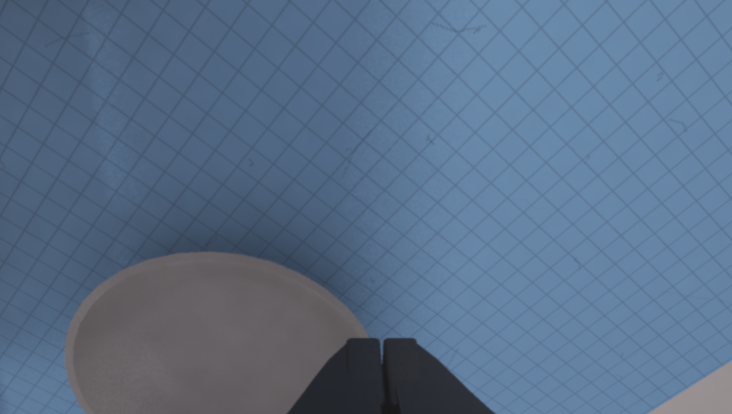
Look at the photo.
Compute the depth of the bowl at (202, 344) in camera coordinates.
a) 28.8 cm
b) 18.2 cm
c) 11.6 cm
b
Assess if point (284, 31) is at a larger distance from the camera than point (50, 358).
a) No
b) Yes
a
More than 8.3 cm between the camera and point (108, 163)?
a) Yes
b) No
a
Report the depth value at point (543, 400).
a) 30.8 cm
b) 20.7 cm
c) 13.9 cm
b
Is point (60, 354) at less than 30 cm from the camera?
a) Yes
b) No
a
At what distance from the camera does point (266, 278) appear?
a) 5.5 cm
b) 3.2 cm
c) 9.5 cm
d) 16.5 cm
d
